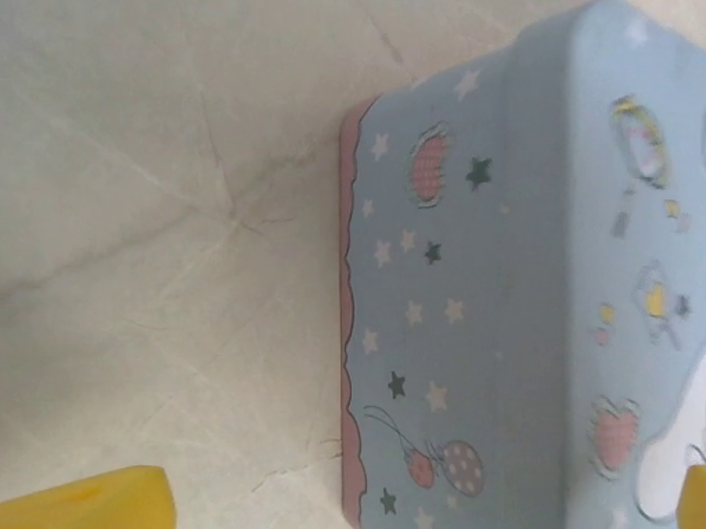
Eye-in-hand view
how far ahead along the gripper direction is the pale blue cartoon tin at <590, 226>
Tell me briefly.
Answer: Approx. 0.021 meters.
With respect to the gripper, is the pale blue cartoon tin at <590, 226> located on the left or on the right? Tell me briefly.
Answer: Right, no doubt.
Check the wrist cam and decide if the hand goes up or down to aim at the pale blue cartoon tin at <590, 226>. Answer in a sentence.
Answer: Camera frame says up.
